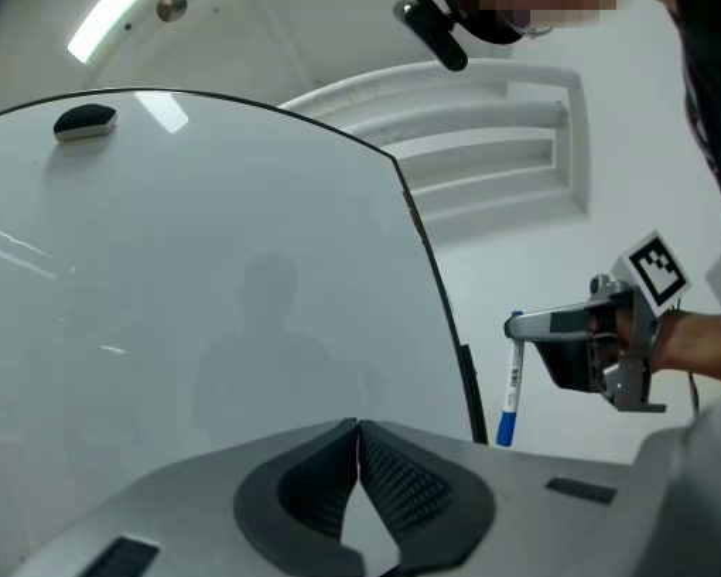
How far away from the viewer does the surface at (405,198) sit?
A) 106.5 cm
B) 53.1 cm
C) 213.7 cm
B
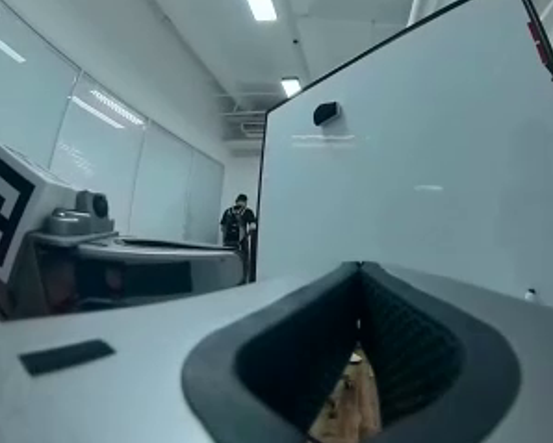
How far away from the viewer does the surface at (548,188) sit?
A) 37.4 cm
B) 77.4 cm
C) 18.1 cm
A
